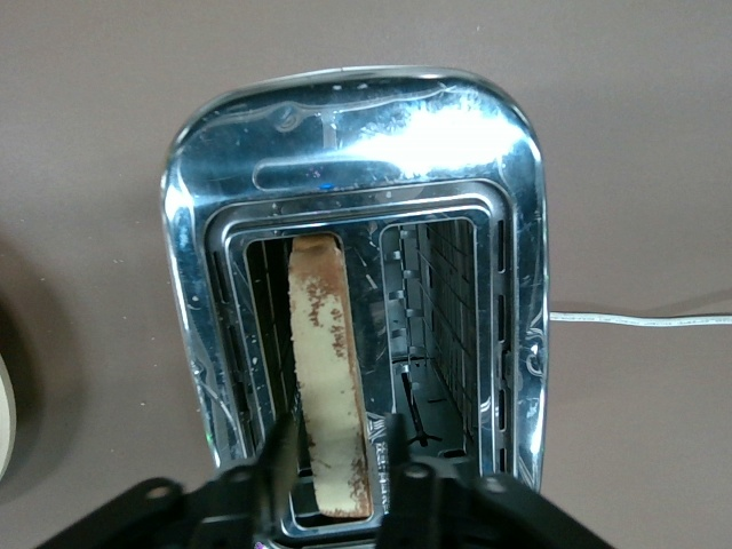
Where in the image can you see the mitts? Not in frame.
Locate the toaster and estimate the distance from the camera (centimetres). (342, 126), 15.8 centimeters
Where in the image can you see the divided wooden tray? Not visible.
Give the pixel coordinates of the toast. (327, 342)
